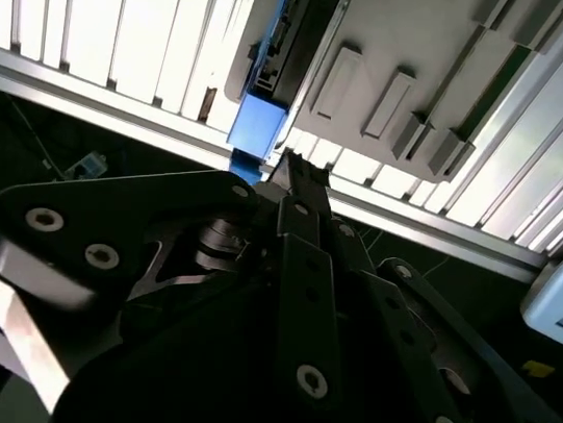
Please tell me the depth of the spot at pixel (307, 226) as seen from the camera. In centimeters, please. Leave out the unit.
11.7

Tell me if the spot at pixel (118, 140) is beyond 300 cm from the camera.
no

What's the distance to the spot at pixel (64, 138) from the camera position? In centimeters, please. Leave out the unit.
124.7

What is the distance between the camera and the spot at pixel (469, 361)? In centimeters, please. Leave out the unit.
10.1

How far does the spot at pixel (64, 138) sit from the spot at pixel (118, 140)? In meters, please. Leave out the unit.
0.173

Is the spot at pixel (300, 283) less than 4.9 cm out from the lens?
no

